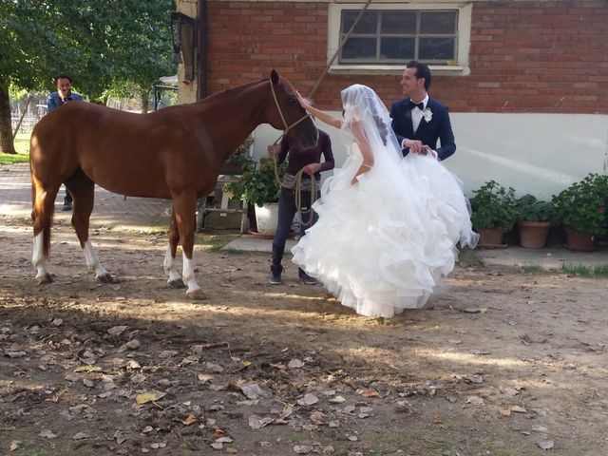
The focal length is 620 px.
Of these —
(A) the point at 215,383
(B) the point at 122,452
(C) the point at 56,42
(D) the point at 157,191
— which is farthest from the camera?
(C) the point at 56,42

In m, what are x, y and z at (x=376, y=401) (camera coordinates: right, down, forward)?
(0.43, 1.04, 3.72)

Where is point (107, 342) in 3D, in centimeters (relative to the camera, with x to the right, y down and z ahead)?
(-146, 85, 464)

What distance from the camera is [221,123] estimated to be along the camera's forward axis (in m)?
5.66

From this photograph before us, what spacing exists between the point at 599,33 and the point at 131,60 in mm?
11502

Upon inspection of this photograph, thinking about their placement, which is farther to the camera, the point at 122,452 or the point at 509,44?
the point at 509,44

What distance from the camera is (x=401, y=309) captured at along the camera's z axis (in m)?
5.24

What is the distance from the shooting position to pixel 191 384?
3.90 m

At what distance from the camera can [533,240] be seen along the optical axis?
8.38m

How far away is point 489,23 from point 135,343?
6618mm

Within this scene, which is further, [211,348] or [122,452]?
[211,348]

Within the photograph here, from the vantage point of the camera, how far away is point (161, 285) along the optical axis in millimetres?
6172

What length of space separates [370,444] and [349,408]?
0.42 metres

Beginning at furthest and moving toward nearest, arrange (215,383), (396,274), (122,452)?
1. (396,274)
2. (215,383)
3. (122,452)

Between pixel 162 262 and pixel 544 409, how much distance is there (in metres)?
4.77

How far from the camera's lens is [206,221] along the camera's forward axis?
9.35m

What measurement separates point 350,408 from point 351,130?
7.77 feet

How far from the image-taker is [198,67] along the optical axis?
8.93 metres

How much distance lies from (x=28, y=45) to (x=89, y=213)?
853cm

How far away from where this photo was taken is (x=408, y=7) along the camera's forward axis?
8.68 metres

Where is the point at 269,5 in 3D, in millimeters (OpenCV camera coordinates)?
(-491, -3152, 8805)

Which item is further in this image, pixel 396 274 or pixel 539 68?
pixel 539 68

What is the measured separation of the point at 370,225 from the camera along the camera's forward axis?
491 centimetres
